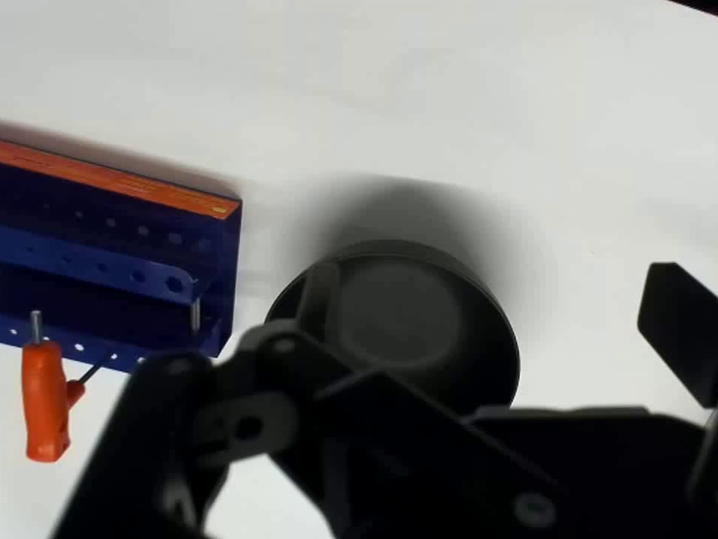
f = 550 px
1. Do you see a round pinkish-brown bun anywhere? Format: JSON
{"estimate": false}
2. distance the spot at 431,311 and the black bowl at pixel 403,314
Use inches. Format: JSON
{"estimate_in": 0.8}
